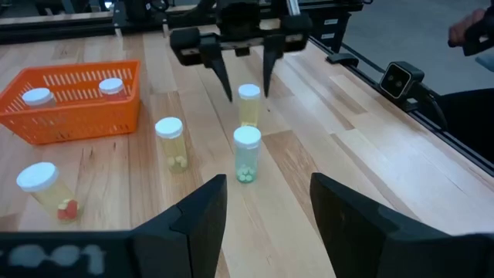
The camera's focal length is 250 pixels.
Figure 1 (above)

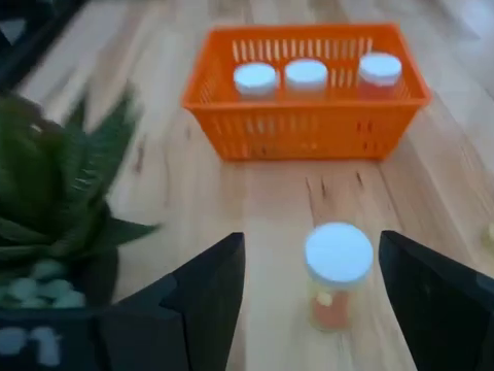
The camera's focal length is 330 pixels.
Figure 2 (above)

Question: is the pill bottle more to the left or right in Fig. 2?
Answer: right

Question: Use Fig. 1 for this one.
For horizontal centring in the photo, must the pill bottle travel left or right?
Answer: right

